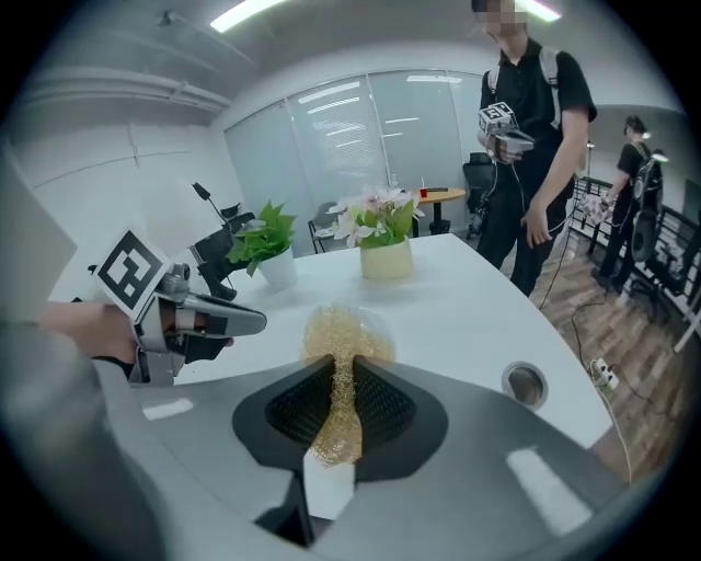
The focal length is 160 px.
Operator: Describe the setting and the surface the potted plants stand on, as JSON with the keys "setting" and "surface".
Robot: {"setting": "indoor office-like room", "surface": "white table"}
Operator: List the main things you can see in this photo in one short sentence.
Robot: There are two potted plants, a white table, a golden stringy bundle, grippers with black-and-white markers, chairs, a small round table and people in black clothes.
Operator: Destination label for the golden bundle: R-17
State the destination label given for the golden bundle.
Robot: R-17
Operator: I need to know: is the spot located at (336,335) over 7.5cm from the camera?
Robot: Yes
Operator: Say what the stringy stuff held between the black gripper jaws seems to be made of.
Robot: It seems to be made of thin, golden, shiny strands, like metallic or plastic mesh.
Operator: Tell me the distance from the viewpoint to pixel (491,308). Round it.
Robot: 22cm
